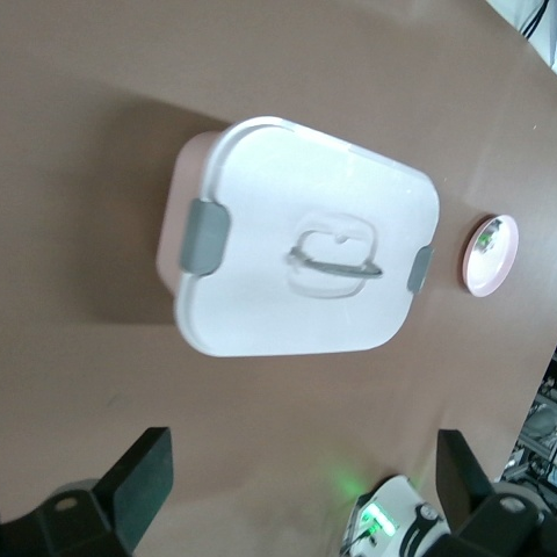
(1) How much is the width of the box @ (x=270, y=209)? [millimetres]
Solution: 236
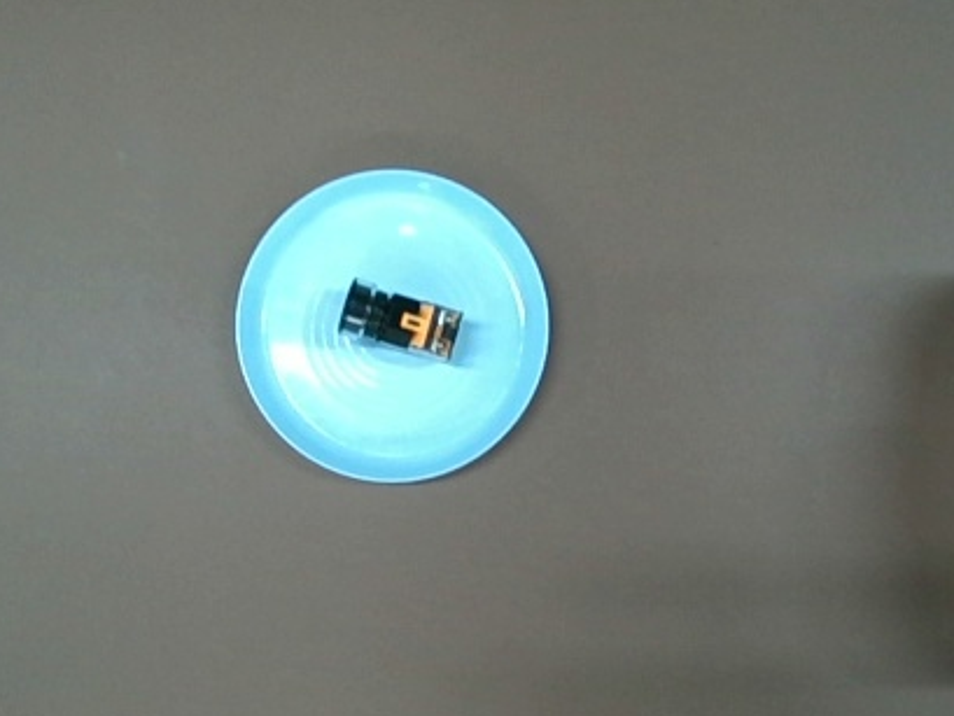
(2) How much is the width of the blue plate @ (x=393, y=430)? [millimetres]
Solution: 188
